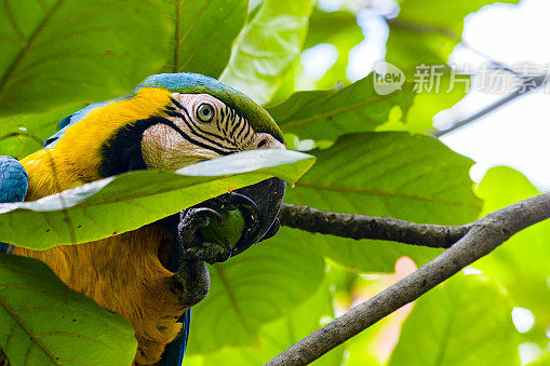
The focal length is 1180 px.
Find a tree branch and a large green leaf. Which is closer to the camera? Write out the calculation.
Tree branch: pixel (372, 228), depth ≈ 78.2 cm
Large green leaf: pixel (131, 199), depth ≈ 60.8 cm
Comparison: 60.8 < 78.2
Closer to the camera: large green leaf
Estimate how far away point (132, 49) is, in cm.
56.5
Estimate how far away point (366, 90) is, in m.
0.845
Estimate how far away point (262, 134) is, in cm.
76.2
